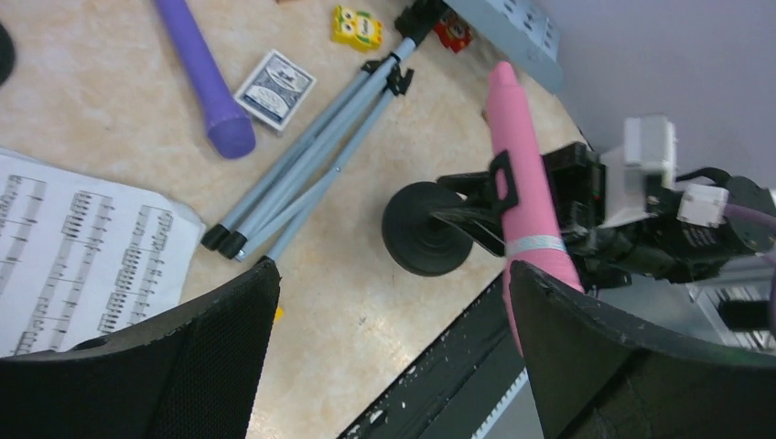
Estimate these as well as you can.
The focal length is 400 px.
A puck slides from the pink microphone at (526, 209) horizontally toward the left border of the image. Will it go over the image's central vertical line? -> yes
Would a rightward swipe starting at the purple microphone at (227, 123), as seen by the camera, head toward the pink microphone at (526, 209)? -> yes
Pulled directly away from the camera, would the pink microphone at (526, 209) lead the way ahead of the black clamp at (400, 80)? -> no
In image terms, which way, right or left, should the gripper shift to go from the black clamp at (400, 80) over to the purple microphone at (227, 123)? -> left
